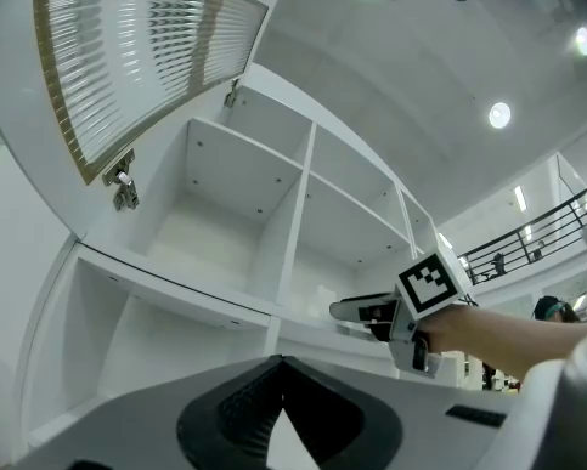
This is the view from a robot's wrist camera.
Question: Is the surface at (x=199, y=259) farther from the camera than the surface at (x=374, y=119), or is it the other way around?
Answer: the surface at (x=374, y=119)

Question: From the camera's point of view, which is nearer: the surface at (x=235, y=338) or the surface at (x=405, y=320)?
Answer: the surface at (x=405, y=320)

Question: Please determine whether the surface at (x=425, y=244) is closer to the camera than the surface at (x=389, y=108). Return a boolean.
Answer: true

